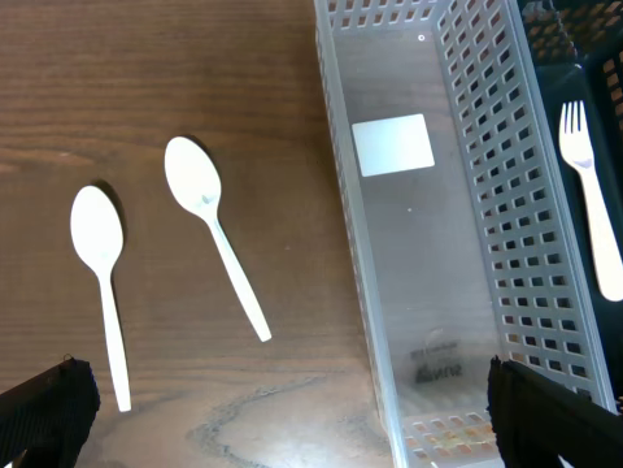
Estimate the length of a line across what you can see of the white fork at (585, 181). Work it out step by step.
Actual span ≈ 16.2 cm
Endpoints: (566, 103), (615, 301)
Span in pixels = √((615 - 566)² + (301 - 103)²) = 204 px
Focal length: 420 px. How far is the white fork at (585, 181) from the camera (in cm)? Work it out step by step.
Distance from the camera = focal length · actual span / span in pixels = 420 · 16.2 / 204 = 33.4 cm
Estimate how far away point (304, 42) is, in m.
0.356
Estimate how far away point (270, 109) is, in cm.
34.7
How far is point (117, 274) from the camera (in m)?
0.324
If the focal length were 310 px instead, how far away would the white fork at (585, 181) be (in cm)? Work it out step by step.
Distance from the camera = focal length · actual span / span in pixels = 310 · 16.2 / 204 = 24.6 cm
